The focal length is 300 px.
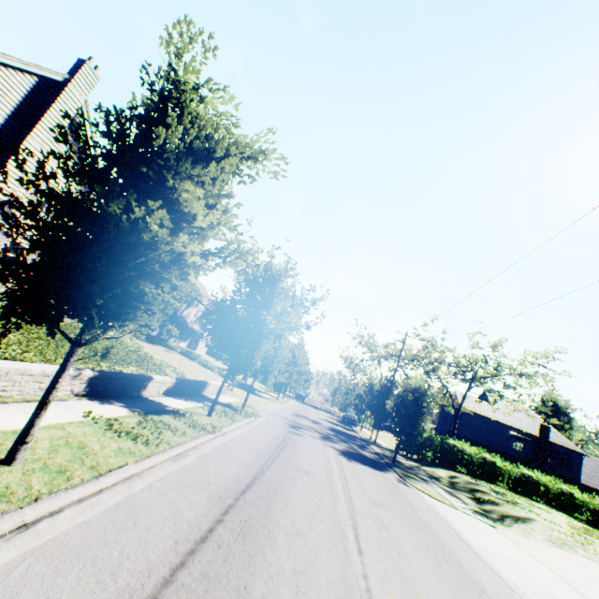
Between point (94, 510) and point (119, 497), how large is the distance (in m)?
0.55

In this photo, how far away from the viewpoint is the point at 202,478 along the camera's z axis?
6637 mm

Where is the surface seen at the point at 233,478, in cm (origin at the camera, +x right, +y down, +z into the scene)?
(-161, 438, 731)

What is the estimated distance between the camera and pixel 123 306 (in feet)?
14.7

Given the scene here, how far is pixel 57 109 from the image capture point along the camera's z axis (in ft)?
48.9

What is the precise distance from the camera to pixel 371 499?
403 inches

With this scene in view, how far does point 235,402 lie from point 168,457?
12710 millimetres

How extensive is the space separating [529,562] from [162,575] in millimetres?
12777

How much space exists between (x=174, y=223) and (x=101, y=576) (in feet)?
15.4

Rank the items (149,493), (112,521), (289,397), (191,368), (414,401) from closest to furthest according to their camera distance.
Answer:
1. (112,521)
2. (149,493)
3. (414,401)
4. (191,368)
5. (289,397)

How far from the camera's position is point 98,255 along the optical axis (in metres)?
4.65

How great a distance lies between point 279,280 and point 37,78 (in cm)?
1500

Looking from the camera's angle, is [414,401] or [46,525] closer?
[46,525]

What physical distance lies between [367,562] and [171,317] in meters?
35.8

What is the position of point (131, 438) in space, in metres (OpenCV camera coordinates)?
(-3.85, 3.19, 6.87)

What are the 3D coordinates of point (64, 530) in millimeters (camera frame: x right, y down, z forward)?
(-2890, 2833, 3678)

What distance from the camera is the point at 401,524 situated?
29.1ft

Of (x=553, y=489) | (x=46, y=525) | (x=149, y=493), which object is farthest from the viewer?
(x=553, y=489)

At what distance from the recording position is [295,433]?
17391mm

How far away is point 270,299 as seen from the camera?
13398 mm

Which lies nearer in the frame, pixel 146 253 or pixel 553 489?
pixel 146 253

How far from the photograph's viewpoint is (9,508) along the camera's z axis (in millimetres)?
3508

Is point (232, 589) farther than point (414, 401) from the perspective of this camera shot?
No
